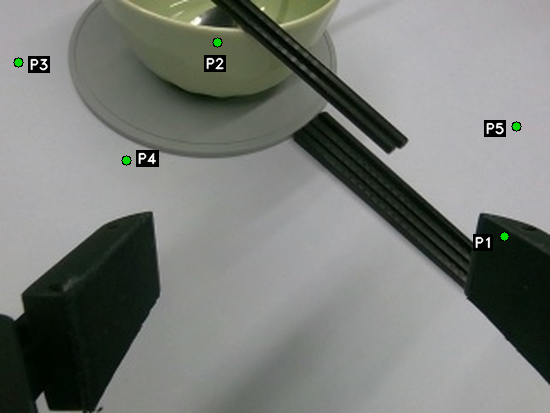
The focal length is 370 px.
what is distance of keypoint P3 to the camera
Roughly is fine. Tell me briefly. Roughly 21 cm from the viewpoint.
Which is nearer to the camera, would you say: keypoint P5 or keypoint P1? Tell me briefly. Keypoint P1.
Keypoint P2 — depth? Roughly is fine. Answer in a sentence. I'd say 15 cm.
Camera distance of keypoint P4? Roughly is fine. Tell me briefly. Maybe 19 cm.
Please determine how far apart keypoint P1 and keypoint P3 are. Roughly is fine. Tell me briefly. approx 25 cm
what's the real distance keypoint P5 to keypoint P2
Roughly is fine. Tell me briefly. Somewhere around 20 cm.
